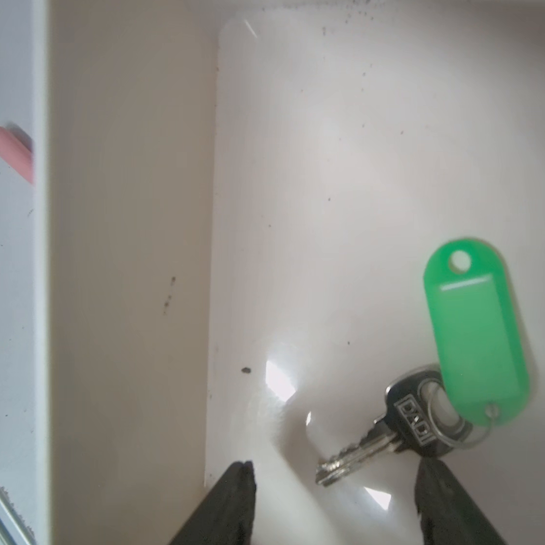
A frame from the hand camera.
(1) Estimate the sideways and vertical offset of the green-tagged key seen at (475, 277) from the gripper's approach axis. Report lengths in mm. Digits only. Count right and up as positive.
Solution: [+48, +44]
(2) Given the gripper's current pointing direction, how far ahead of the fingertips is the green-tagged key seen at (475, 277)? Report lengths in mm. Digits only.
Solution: 28
